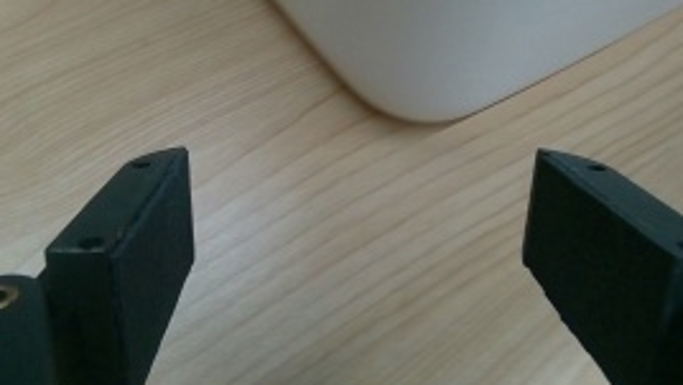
1. Can you tell how much farther the camera is from the spot at column 342, row 195 than from the spot at column 549, row 225 (cm)? Roughly is fine. Tell me briefly.
Around 8 cm deeper.
2. Does the spot at column 584, row 29 lie beyond 8 cm of the camera? (yes/no)
Yes.
3. Tell me the distance between the spot at column 584, row 29 and the spot at column 342, row 195. [cm] Roughly is fine. Answer in a sentence.
The distance is about 10 cm.
4. Distance of the spot at column 1, row 258 from the lens (cm)? Roughly is fine. Answer in a sentence.
The camera is 15 cm from the spot at column 1, row 258.
5. What depth would a depth sensor at the camera report for the spot at column 378, row 253 (cm)? Roughly is fine. Answer in a sentence.
The spot at column 378, row 253 sits about 17 cm away.
6. Tell me the distance between the spot at column 276, row 177 and the spot at column 1, row 258. [cm] Roughly is fine. Answer in a sentence.
The distance is about 8 cm.
